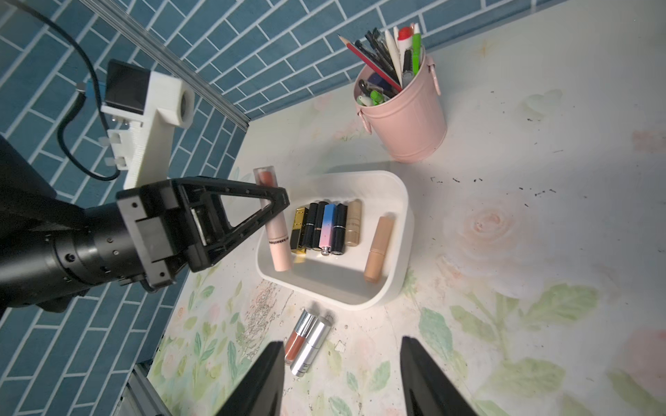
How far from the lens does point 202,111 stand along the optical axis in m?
0.726

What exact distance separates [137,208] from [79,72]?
647 millimetres

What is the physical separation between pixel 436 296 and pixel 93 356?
0.778m

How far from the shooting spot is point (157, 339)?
2.145 feet

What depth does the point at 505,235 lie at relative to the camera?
0.857 ft

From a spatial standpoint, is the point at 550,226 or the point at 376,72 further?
the point at 376,72

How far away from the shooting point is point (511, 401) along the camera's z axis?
211 millimetres

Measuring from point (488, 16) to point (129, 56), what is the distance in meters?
0.792

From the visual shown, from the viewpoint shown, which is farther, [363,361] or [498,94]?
[498,94]

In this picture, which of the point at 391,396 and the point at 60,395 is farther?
the point at 60,395

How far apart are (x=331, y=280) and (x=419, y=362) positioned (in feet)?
0.979

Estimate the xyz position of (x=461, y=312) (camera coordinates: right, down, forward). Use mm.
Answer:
(138, 99, 257)

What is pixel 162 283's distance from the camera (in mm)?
157

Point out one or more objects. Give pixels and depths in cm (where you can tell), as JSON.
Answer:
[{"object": "pink lip-gloss tube", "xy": [276, 238], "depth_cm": 22.1}, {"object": "white storage box", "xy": [396, 288]}]

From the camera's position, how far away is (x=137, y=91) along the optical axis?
164mm

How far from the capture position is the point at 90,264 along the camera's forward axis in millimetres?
160

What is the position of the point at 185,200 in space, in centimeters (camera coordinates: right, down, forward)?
(-10.4, -1.0, 16.2)

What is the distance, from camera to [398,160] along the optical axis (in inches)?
14.70
